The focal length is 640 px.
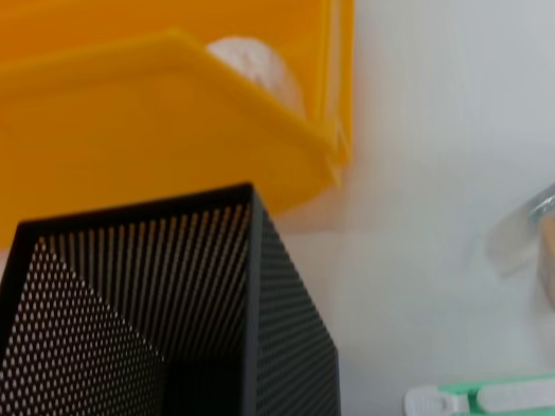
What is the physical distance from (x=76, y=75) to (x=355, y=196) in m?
0.13

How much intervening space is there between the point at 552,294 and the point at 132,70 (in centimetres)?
16.7

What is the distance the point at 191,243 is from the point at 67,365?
2.15 inches

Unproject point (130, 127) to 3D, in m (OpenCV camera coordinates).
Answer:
(-0.055, -0.030, 0.243)

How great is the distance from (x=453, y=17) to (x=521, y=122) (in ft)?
0.27

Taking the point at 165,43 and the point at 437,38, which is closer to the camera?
the point at 165,43

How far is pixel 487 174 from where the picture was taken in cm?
28.0

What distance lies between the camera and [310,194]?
276 mm

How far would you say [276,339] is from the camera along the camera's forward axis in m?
0.17

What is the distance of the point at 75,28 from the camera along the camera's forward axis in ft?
1.18

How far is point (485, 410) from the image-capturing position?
8.46 inches

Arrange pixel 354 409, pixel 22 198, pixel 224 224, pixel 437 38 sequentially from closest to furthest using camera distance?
1. pixel 224 224
2. pixel 354 409
3. pixel 22 198
4. pixel 437 38

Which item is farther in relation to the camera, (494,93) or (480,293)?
(494,93)

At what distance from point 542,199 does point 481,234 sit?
27 millimetres

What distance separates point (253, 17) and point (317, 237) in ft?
0.42

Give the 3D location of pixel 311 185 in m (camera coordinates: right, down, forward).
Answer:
(0.014, -0.009, 0.269)

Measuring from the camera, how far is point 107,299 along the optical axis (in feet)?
0.72

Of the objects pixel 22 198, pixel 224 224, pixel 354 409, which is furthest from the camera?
pixel 22 198

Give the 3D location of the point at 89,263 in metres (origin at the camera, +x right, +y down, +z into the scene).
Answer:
(-0.058, 0.017, 0.201)

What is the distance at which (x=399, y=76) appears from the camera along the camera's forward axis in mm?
329

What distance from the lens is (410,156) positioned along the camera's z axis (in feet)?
0.98

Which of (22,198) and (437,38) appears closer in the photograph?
(22,198)

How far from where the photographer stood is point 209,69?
21.0cm
